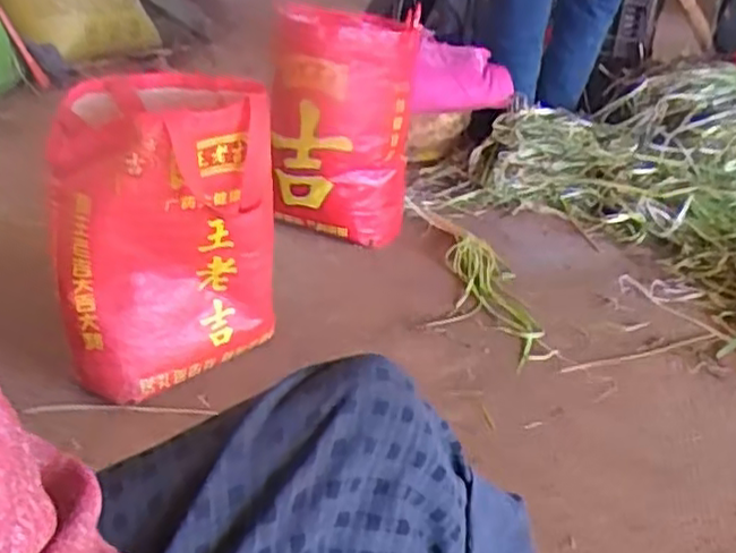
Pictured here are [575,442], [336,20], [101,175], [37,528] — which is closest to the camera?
[37,528]

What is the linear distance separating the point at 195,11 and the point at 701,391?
87.25 inches

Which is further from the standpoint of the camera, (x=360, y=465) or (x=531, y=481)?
(x=531, y=481)

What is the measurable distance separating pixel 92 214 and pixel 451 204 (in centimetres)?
87.0

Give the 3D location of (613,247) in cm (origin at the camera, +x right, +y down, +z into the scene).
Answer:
(47.4, -5.6, 150.5)

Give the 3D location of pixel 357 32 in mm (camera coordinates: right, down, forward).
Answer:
(-19, -434, 1384)

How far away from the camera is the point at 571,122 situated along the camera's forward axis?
67.84 inches

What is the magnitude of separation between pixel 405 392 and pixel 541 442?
0.571 m

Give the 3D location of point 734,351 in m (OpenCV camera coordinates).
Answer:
(0.555, 0.114, 1.179)

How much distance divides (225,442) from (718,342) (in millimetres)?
993

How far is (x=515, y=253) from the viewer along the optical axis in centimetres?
153.7

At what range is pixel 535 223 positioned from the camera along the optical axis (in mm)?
1598

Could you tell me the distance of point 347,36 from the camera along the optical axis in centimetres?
137.8

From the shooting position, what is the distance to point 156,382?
1.012 meters

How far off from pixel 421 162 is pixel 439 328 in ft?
2.226

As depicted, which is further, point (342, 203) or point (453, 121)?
point (453, 121)

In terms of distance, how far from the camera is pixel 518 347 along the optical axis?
3.845 feet

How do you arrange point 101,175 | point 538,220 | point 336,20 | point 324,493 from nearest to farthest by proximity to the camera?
point 324,493, point 101,175, point 336,20, point 538,220

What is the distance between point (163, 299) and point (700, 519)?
710mm

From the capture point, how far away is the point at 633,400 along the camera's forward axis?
43.10 inches

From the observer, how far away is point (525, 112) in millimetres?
1800

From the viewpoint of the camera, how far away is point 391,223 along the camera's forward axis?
1462mm

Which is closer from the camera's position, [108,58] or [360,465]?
[360,465]
